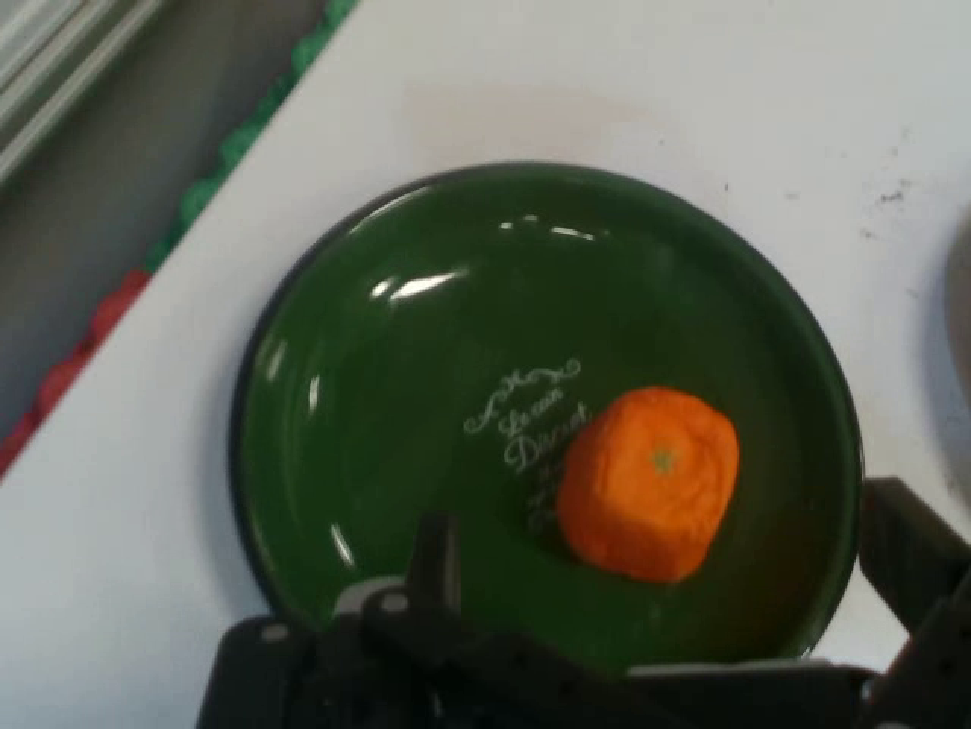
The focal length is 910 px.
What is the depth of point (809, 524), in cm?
32.9
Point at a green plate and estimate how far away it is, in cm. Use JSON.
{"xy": [433, 353], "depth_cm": 36.0}
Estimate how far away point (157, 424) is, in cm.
33.9
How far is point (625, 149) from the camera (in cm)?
42.0
